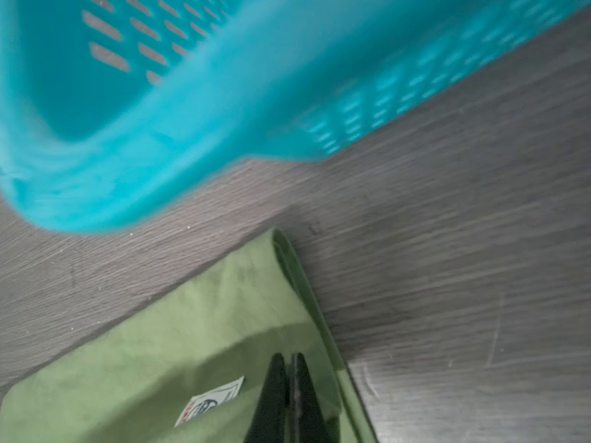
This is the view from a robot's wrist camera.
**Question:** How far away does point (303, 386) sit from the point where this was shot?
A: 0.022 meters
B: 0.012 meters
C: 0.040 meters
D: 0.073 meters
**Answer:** D

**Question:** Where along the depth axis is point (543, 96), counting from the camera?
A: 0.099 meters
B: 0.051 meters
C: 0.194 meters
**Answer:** A

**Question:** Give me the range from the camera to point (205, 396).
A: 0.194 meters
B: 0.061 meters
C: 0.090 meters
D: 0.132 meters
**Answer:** D

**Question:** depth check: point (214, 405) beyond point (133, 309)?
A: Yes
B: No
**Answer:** B

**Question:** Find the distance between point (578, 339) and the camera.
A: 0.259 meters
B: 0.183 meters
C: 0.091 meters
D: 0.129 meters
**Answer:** C

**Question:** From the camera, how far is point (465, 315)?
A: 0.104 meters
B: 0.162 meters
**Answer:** A

